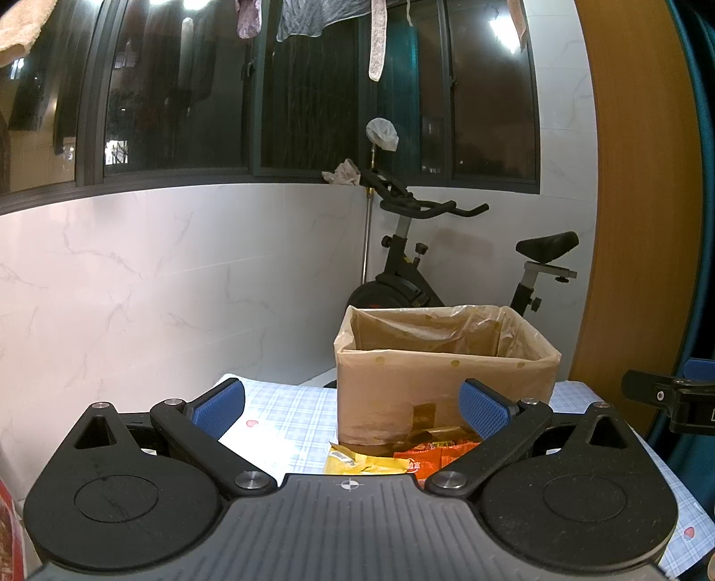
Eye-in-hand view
depth of point 468,330
(Unit: metres) Round it. Leave out the unit.

0.56

The yellow snack packet at 358,463 or point 162,389: which one is farther away from the camera?

point 162,389

What distance separates the cardboard box at 443,380 from the camera? (Unit: metres) Round it. Leave out the unit.

0.38

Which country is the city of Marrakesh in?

Marrakesh is in Morocco.

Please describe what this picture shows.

A gripper with blue pads faces an open brown box with yellow and orange-red packets in front of it on a checked cloth, with an exercise bike and dark windows behind.

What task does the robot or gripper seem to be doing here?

Probably packing snack packets into a box.

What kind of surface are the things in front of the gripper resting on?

They are on a surface covered with a light blue and white checked cloth.

Is the distance from the camera to point 634,351 smaller than the distance from the camera to point 589,175? Write 1 for yes and 0 for no.

1

